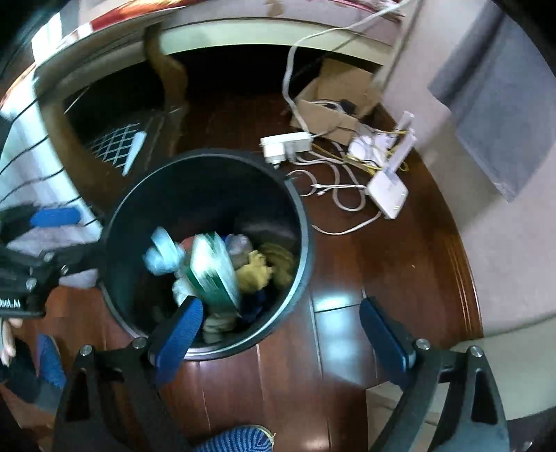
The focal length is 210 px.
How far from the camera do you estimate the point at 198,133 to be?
1.960 ft

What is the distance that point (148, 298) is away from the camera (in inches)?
9.74

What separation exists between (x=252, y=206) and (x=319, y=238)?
0.712 feet

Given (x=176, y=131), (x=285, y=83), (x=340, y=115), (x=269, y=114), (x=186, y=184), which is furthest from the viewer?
(x=269, y=114)

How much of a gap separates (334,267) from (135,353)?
438mm

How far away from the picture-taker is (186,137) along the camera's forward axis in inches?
22.51

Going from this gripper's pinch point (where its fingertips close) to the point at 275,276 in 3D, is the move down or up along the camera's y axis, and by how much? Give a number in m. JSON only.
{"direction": "down", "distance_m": 0.031}

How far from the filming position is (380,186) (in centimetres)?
51.6

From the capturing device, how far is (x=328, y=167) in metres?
0.579

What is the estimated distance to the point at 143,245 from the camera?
26.4 cm

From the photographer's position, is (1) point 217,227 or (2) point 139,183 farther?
(1) point 217,227

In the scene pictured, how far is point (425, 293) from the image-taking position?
0.453 meters

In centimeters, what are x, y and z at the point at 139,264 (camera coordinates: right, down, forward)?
(-20.0, 3.5, 25.3)

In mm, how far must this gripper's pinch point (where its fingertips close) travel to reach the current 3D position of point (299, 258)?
73

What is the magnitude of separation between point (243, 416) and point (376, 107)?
1118 mm

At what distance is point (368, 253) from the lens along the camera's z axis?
1.590 feet

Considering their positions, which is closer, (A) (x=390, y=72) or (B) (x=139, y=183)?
(B) (x=139, y=183)

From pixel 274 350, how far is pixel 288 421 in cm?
16.6

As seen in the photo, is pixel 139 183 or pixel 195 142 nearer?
pixel 139 183

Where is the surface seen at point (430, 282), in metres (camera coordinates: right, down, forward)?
(0.408, 0.115, 0.468)

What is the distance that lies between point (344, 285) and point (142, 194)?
16.43 inches

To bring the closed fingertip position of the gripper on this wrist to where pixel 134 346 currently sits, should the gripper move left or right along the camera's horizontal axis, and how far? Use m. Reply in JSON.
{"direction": "left", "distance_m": 0.061}

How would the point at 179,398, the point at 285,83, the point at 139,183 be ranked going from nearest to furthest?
the point at 139,183
the point at 179,398
the point at 285,83

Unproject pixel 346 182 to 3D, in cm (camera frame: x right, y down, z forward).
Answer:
(18.6, -16.1, 56.3)

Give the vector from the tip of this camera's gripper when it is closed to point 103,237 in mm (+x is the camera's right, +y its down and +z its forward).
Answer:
(-205, -39, 54)

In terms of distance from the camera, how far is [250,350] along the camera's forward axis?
373mm

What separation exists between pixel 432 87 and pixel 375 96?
269mm
